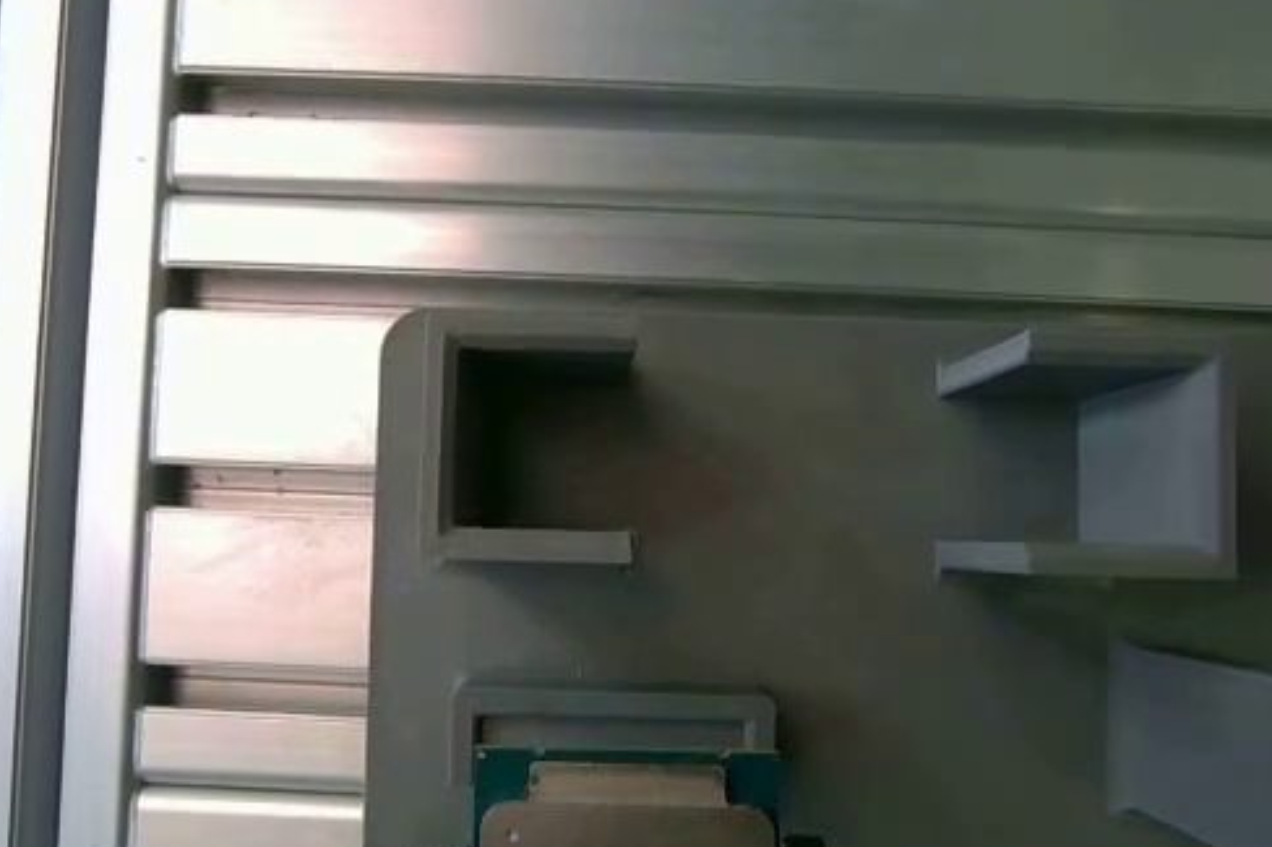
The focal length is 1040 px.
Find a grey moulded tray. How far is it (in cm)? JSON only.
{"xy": [1142, 402], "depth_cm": 17.6}
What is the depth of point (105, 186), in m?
0.209
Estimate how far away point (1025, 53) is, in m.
0.209
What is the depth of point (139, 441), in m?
0.207
